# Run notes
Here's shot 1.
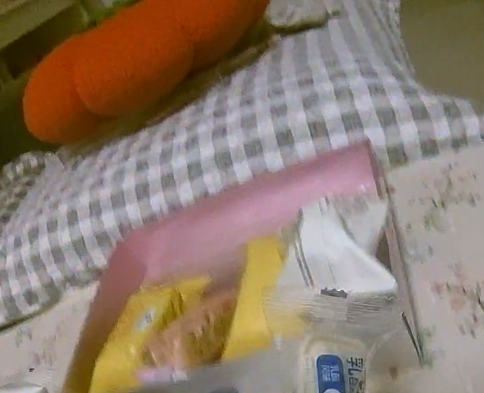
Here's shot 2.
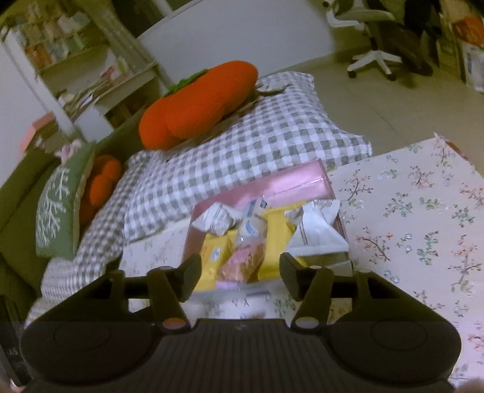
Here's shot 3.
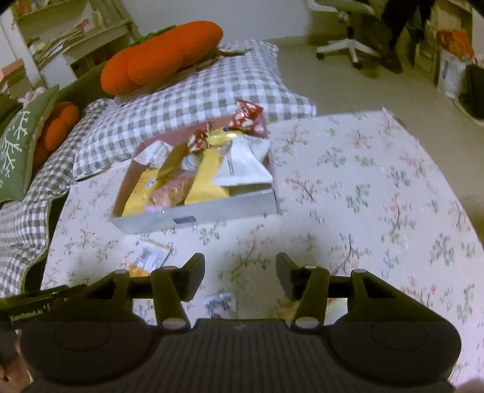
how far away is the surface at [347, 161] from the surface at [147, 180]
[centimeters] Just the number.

31.3

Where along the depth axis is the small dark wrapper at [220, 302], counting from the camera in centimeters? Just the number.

23.4

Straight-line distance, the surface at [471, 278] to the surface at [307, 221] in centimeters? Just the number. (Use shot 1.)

11.4

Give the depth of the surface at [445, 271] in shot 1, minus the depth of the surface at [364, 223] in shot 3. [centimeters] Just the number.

6.0

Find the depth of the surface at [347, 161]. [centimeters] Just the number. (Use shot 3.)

31.5

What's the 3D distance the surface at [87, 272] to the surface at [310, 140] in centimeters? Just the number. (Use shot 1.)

27.3

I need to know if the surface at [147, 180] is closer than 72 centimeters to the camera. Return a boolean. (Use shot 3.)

true

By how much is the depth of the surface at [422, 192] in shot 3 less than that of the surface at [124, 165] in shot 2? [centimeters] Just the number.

53.4

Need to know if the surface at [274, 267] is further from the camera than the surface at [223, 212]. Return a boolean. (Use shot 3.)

false

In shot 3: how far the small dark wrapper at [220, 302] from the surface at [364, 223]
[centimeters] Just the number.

19.7

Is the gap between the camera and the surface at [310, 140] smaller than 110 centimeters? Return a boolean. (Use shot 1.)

true

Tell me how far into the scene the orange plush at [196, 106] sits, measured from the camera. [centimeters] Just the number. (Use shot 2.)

45.7

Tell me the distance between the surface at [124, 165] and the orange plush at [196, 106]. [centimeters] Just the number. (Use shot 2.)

48.3

